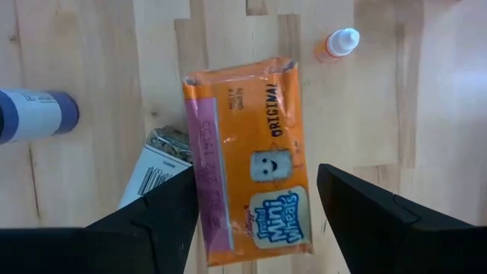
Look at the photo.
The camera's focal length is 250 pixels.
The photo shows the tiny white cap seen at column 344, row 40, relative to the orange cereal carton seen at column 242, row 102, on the right.
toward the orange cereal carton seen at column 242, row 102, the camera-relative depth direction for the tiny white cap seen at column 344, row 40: closer
